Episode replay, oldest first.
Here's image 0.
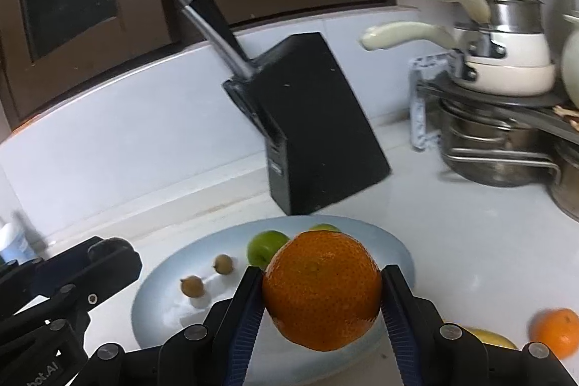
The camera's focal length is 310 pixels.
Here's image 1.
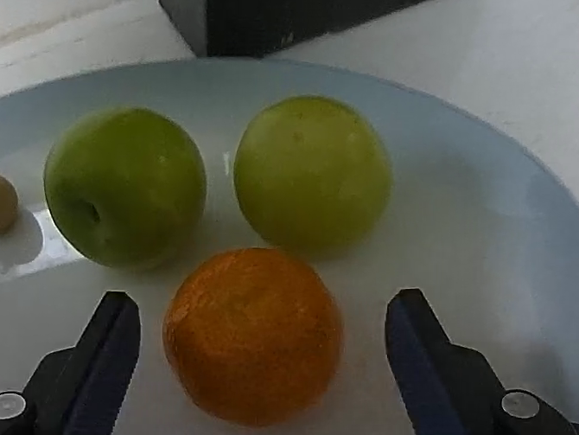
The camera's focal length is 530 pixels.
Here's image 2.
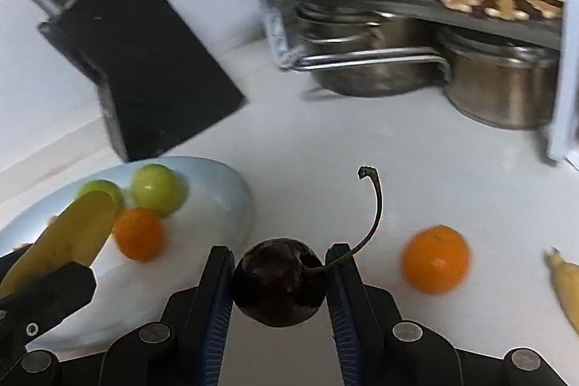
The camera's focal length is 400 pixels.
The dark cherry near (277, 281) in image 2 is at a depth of 0.105 m.
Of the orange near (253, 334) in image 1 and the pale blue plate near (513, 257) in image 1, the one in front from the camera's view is the orange.
